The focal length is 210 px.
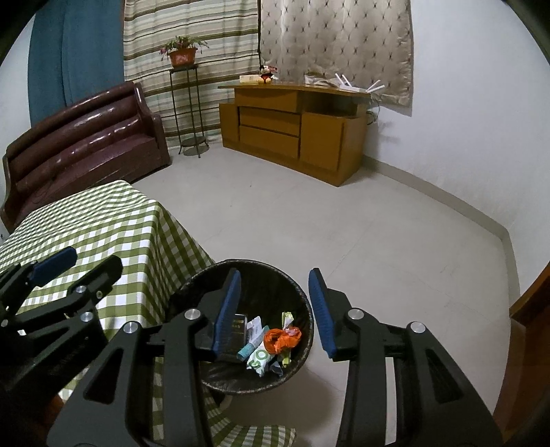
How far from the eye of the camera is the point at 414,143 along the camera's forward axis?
1361mm

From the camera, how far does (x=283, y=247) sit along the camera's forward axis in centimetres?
105.8

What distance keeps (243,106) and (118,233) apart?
1.741 meters

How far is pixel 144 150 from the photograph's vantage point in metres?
1.591

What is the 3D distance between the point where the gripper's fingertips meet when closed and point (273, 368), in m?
0.216

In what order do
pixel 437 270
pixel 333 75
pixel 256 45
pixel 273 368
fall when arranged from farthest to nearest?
pixel 256 45, pixel 333 75, pixel 437 270, pixel 273 368

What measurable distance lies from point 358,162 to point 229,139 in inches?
50.26

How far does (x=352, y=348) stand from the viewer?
6.2 cm

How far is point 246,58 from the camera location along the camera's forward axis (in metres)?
1.818

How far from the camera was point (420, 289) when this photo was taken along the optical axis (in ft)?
2.690

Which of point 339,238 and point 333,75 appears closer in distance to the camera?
point 339,238

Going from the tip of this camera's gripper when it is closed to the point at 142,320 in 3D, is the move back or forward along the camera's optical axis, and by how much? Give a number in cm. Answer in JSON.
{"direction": "forward", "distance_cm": 3.6}

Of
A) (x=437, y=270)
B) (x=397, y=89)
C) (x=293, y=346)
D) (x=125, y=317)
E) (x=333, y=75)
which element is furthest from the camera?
(x=333, y=75)

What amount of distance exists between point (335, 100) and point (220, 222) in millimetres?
1333

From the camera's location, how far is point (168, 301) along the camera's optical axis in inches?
11.52

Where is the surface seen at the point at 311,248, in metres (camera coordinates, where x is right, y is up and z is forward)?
(0.183, -0.125, 1.052)

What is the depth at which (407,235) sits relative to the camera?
1.105 meters

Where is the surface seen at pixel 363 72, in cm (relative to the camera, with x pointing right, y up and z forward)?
(70.8, 120.6, 127.3)

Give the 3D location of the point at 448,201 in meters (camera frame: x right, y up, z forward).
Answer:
(1.459, 0.185, 1.349)

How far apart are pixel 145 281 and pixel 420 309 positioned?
1.015m

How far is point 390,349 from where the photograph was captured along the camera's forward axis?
0.061m

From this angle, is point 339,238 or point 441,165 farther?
point 441,165

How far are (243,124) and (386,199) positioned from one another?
4.501ft

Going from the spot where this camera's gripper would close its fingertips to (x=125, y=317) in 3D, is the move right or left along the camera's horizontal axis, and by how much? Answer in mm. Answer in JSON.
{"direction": "left", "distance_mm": 154}

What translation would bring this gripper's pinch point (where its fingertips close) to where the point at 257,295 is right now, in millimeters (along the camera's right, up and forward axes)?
(-33, -95, 243)

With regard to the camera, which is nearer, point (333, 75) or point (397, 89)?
point (397, 89)

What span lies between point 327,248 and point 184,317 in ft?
3.369
